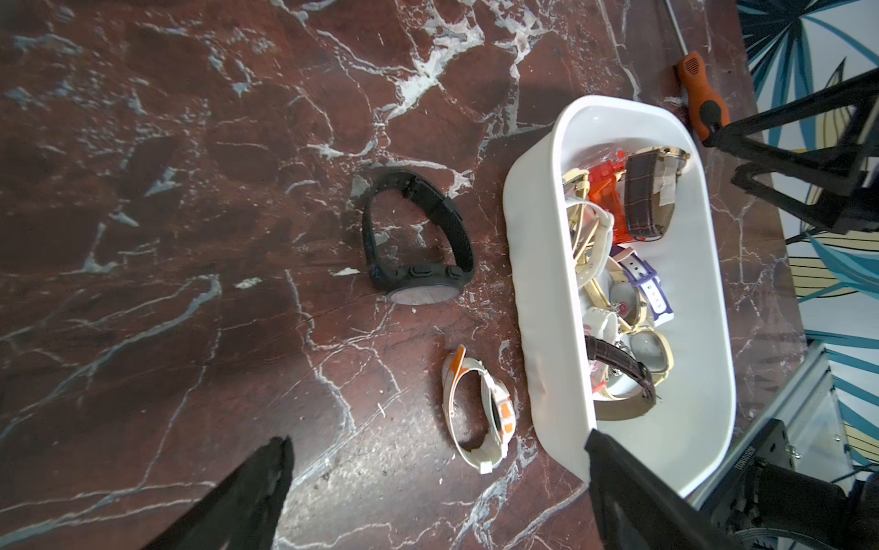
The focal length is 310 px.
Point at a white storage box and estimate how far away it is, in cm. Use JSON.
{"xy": [679, 438], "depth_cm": 24.3}
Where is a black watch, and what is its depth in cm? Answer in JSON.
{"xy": [422, 283], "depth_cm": 15.5}
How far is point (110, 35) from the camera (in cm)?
14.1
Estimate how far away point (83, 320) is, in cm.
13.1
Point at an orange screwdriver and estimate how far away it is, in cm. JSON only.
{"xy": [706, 106], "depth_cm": 34.4}
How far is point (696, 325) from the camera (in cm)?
25.0
